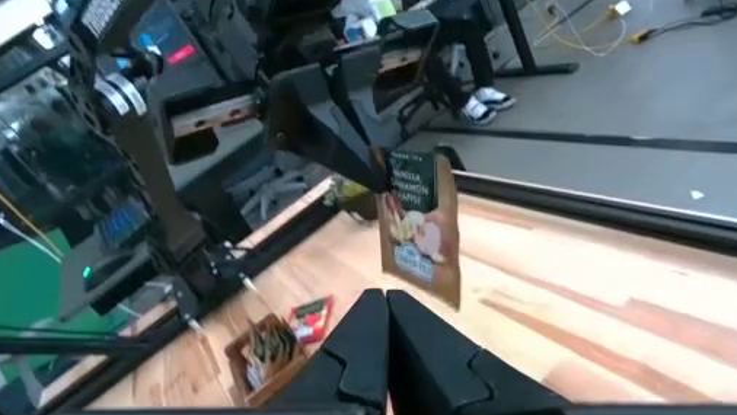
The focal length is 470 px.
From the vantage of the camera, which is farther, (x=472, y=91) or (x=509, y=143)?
(x=472, y=91)

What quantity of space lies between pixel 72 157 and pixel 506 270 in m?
3.741

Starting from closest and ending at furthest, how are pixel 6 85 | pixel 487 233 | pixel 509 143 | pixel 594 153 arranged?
pixel 487 233
pixel 594 153
pixel 509 143
pixel 6 85

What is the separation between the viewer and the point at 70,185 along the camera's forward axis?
340.4 cm

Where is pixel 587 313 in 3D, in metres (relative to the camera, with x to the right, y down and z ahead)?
(0.186, 0.091, 0.405)

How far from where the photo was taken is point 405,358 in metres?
0.081

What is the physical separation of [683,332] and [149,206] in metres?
0.607

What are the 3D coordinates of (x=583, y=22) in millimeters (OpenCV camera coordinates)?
(1643, -1416, 3733)

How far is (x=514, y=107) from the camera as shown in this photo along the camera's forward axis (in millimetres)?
3108

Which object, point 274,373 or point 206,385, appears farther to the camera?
point 206,385

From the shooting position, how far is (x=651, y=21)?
311.5 cm

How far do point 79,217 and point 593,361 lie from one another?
387.2 centimetres

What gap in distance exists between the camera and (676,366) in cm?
33.2

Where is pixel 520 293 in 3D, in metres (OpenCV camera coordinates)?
(0.148, 0.084, 0.464)

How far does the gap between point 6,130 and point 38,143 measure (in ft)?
0.692

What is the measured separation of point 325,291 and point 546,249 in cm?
29.2

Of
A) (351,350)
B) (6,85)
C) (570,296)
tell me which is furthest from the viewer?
(6,85)

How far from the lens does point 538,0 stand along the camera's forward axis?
13.267 feet

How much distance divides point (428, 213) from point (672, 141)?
218.1 cm

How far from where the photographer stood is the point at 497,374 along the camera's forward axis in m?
0.065

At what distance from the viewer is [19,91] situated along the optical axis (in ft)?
10.498

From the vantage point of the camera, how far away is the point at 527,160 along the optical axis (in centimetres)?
247.4

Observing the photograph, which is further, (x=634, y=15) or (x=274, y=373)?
(x=634, y=15)
